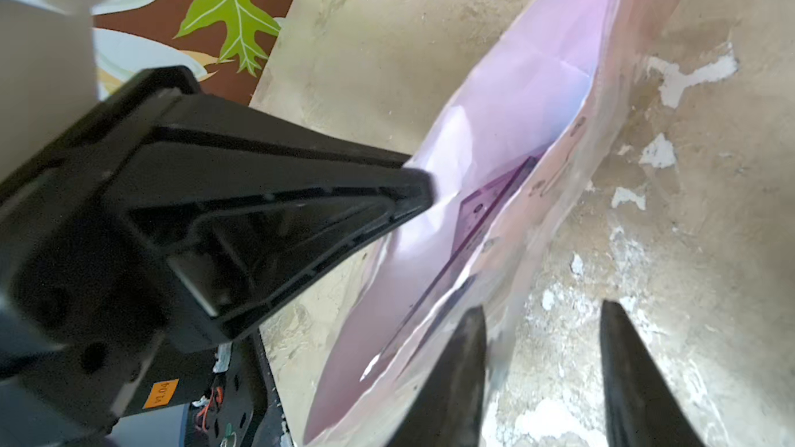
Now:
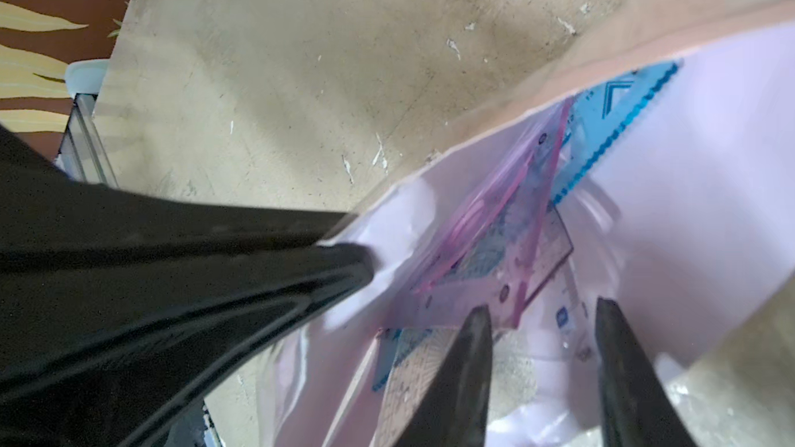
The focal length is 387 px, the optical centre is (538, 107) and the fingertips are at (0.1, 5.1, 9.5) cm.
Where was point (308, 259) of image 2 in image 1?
[397, 172]
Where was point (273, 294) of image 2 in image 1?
[377, 192]
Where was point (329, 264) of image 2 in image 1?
[409, 179]
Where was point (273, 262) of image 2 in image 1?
[379, 170]
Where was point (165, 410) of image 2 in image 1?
[300, 276]
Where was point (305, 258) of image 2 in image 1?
[395, 172]
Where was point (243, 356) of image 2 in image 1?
[349, 249]
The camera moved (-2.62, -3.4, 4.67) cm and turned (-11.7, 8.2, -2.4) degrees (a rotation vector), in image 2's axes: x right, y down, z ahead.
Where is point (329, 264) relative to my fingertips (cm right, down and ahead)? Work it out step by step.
Same point in image 1: (409, 179)
Lens distortion: small
With the camera's turn undone = (409, 179) rotated by (11.7, -8.2, 2.4) degrees = (345, 94)
Disparity in y = 94 - 264 = -170 px
Pixels from centre = 94 - 107 = -13 px
Depth = (focal length * move down - pixels from centre * move ahead) / disparity = (387 * (-3.4) - (-13) * 4.67) / (-170) = (-1315.8 - (-60.71)) / (-170) = -1255.09 / (-170) = 7.4 cm
Right of the camera ≈ -4.0 cm
Down from the camera ≈ 2.8 cm
Offset = (right, down, depth) - fingertips = (-4.0, 2.8, 7.4) - (0.1, 5.1, 9.5) = (-4.1, -2.3, -2.1) cm
Is that point where the fingertips would close? no
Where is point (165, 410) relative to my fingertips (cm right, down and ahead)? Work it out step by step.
Same point in image 1: (300, 276)
Lens distortion: small
With the camera's turn undone = (300, 276) rotated by (11.7, -8.2, 2.4) degrees = (230, 189)
Disparity in y = 189 - 410 = -221 px
Pixels from centre = 189 - 107 = 82 px
Depth = (focal length * move down - pixels from centre * move ahead) / disparity = (387 * (-3.4) - 82 * 4.67) / (-221) = (-1315.8 - 382.94) / (-221) = -1698.74 / (-221) = 7.7 cm
Right of the camera ≈ -7.4 cm
Down from the camera ≈ 5.6 cm
Offset = (right, down, depth) - fingertips = (-7.4, 5.6, 7.7) - (0.1, 5.1, 9.5) = (-7.5, 0.5, -1.8) cm
Is that point where the fingertips would close? no
